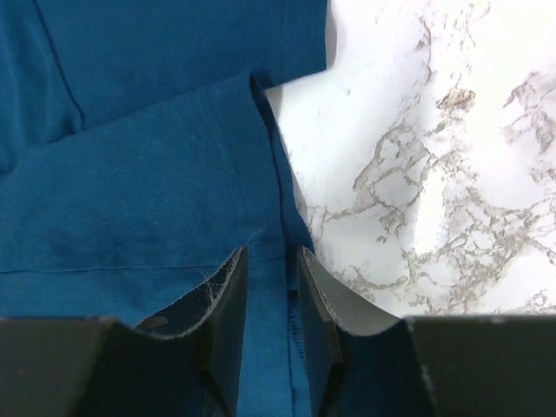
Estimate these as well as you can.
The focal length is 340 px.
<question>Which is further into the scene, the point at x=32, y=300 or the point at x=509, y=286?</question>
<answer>point at x=32, y=300</answer>
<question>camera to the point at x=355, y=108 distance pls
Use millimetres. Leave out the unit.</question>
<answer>144</answer>
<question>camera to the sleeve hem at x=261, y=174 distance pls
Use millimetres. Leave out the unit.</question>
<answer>155</answer>
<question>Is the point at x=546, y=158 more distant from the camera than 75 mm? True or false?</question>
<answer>True</answer>
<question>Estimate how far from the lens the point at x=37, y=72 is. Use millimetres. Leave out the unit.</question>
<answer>187</answer>
